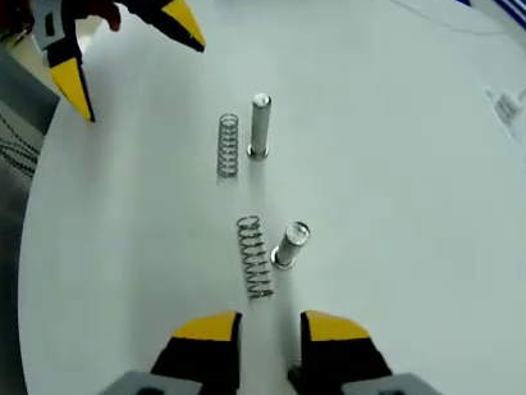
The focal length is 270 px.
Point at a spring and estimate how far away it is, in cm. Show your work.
Position in the image: (248, 227)
Edge pixels: (248, 217), (261, 297)
Size in the image = √((261 − 248)² + (297 − 217)²) = 81 px
Real size ≈ 5.5 cm
Depth = focal length × real size ÷ size in the image = 270 × 5.5 ÷ 81 = 18.3 cm
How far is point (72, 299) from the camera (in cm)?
14.2
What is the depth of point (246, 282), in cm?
16.5
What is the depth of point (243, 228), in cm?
18.1
